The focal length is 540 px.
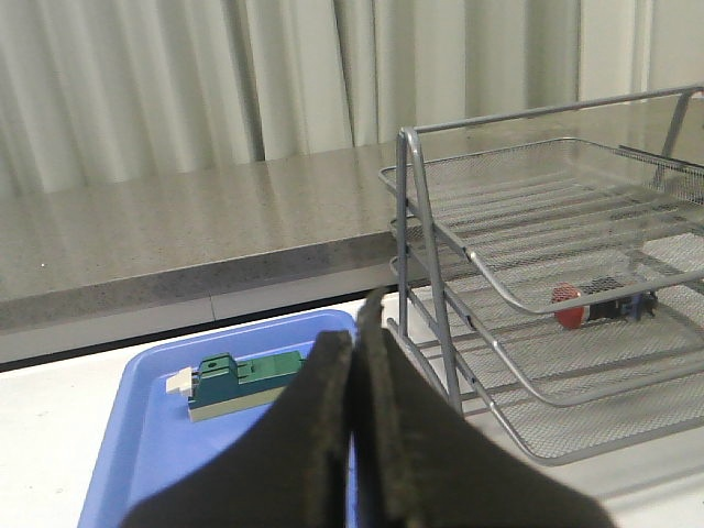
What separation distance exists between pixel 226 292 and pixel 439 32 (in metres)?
0.844

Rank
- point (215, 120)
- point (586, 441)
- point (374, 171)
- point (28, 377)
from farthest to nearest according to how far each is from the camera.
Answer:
point (215, 120)
point (374, 171)
point (28, 377)
point (586, 441)

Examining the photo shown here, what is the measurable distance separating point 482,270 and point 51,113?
1.096 metres

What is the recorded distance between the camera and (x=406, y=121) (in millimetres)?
1324

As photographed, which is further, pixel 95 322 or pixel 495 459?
pixel 95 322

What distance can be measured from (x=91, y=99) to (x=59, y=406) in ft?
2.479

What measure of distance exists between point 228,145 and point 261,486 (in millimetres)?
1233

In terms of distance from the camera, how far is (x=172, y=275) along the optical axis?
0.689 meters

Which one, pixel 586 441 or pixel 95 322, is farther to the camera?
pixel 95 322

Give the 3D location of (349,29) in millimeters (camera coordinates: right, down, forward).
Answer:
(-8, -467, 1202)

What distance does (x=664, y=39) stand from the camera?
1319mm

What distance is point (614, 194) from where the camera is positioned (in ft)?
1.997

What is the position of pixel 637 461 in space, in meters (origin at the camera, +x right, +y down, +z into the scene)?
(0.225, 0.175, 0.430)

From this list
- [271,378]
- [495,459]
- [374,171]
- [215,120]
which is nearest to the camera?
[495,459]

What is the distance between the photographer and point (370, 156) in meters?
1.179

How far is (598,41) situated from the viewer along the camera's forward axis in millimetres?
1304

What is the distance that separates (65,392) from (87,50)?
76.0 centimetres

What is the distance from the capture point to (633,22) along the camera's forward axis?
1297 mm

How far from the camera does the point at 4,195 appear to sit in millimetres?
1189

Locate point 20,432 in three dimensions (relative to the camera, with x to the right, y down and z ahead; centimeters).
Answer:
(-34.7, 20.1, 56.6)

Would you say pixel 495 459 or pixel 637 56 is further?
pixel 637 56

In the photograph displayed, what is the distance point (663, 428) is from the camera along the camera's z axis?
408 millimetres

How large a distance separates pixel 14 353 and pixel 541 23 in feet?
4.159
